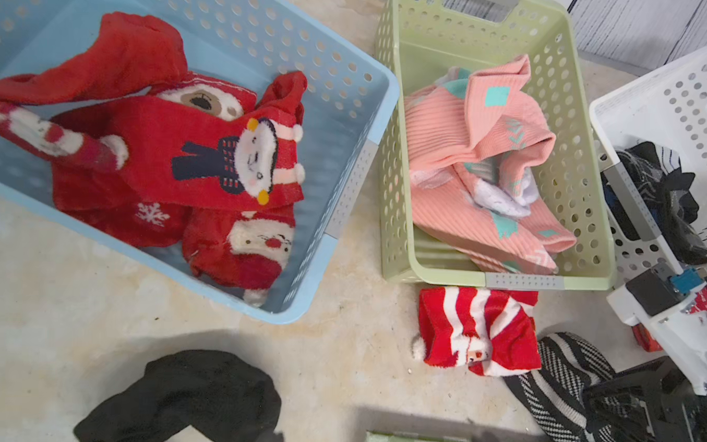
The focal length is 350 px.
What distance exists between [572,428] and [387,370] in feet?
0.629

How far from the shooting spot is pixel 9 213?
265 millimetres

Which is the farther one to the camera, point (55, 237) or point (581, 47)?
point (581, 47)

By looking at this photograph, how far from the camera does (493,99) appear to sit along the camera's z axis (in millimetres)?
296

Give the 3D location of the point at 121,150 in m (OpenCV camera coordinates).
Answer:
(-0.157, -0.044, 0.248)

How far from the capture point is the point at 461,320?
317 millimetres

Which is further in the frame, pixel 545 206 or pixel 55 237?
pixel 545 206

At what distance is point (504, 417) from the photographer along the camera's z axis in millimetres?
322

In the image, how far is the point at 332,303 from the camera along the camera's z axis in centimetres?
30.9

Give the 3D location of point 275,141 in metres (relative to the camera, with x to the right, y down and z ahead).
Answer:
(-0.060, -0.056, 0.279)

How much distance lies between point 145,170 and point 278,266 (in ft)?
0.363

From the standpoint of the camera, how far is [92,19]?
1.054ft

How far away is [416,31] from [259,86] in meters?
0.187

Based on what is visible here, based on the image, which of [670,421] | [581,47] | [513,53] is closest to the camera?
[670,421]

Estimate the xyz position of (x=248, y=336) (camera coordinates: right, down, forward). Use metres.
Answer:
(-0.084, 0.089, 0.283)

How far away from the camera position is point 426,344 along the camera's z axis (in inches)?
12.32

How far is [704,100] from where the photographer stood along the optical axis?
46.7cm

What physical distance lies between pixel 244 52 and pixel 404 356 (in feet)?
0.986

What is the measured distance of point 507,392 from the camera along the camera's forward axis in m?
0.330

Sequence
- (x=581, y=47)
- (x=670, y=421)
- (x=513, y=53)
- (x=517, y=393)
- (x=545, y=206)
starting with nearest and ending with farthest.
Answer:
(x=670, y=421) → (x=517, y=393) → (x=545, y=206) → (x=513, y=53) → (x=581, y=47)

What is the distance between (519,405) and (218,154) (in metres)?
0.348

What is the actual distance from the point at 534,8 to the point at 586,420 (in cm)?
39.9
